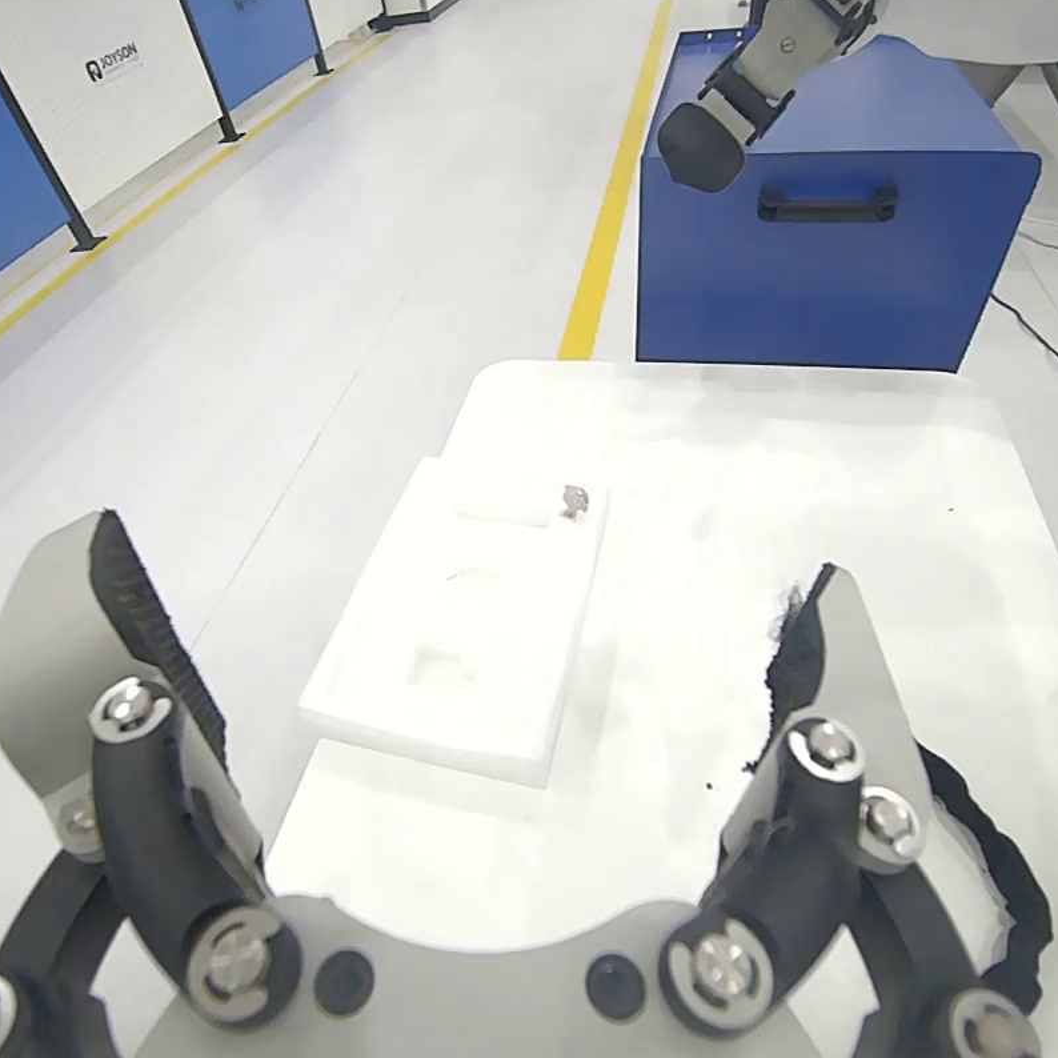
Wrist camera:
Comparing how far the tray and the blue cabinet are from the camera, the nearer is the tray.
The real width of the tray is roughly 20.4cm.
In this image, the depth of the key is roughly 61.6cm.
